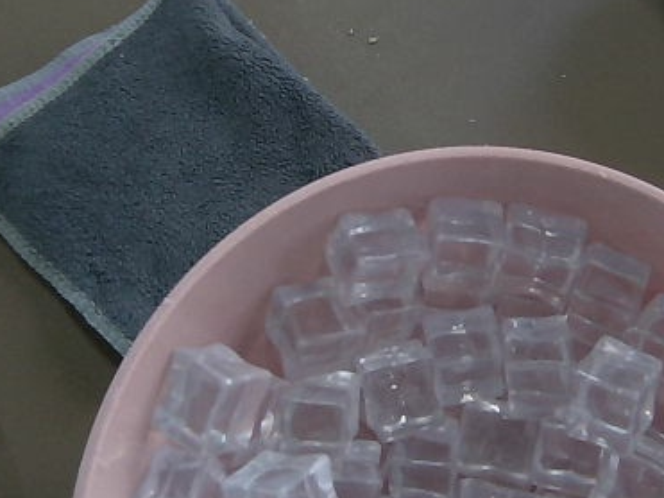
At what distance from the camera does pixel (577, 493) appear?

242 mm

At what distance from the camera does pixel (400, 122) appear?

335 mm

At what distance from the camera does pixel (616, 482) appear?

237 mm

